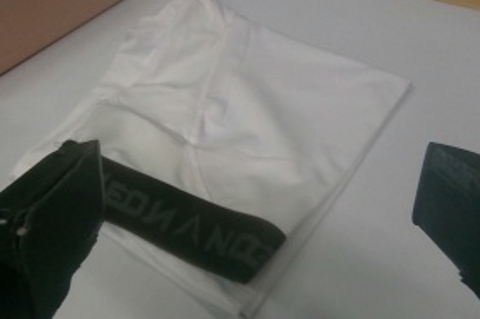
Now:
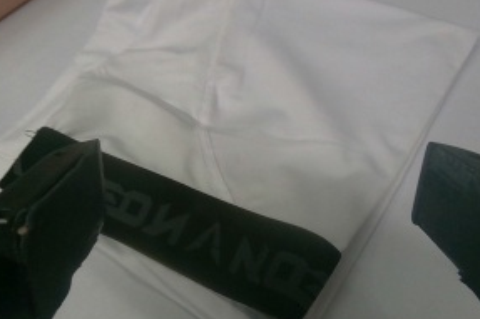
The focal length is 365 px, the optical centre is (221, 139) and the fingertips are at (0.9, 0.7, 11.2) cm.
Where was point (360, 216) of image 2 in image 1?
[304, 212]
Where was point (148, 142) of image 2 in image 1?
[148, 155]
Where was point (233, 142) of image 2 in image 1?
[214, 157]
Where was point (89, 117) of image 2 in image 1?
[103, 134]
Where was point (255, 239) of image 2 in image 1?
[224, 226]
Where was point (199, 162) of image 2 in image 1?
[187, 171]
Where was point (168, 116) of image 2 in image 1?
[164, 135]
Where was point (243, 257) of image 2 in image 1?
[215, 239]
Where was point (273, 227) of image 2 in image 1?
[238, 218]
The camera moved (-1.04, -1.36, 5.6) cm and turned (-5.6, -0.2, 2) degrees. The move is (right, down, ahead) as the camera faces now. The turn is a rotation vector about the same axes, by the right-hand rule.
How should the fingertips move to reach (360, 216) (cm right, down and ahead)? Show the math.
Match in image 1: (304, 212)
Lens distortion: small
Corrected for the turn = (304, 212) rotated by (5.6, 0.2, -2) degrees = (306, 173)
Disparity in x = 306 − 360 = -54 px
Pixels from centre = 306 − 221 = 85 px
Depth = (focal length × move right − pixels from centre × move ahead) ÷ disparity = (365 × (-1.04) − 85 × 5.6) ÷ (-54) = (-379.6 − 476) ÷ (-54) = -855.6 ÷ (-54) = 15.8 cm
Right of the camera = (x − centre x) × depth ÷ focal length = (360 − 221) × 15.8 ÷ 365 = 6.0 cm
Down from the camera = (y − centre y) × depth ÷ focal length = (216 − 139) × 15.8 ÷ 365 = 3.3 cm
Offset = (right, down, depth) − fingertips = (6.0, 3.3, 15.8) − (0.9, 0.7, 11.2) = (5.1, 2.6, 4.6) cm
Between the fingers? no
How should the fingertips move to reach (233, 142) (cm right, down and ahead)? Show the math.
Match in image 1: (214, 157)
Lens distortion: small
Corrected for the turn = (214, 157) rotated by (5.6, 0.2, -2) degrees = (215, 122)
Disparity in y = 122 − 142 = -20 px
Pixels from centre = 122 − 139 = -17 px
Depth = (focal length × move down − pixels from centre × move ahead) ÷ disparity = (365 × (-1.36) − (-17) × 5.6) ÷ (-20) = (-496.4 − (-95.2)) ÷ (-20) = -401.2 ÷ (-20) = 20.1 cm
Right of the camera = (x − centre x) × depth ÷ focal length = (233 − 221) × 20.1 ÷ 365 = 0.7 cm
Down from the camera = (y − centre y) × depth ÷ focal length = (142 − 139) × 20.1 ÷ 365 = 0.2 cm
Offset = (right, down, depth) − fingertips = (0.7, 0.2, 20.1) − (0.9, 0.7, 11.2) = (-0.2, -0.5, 8.9) cm
Between the fingers? no
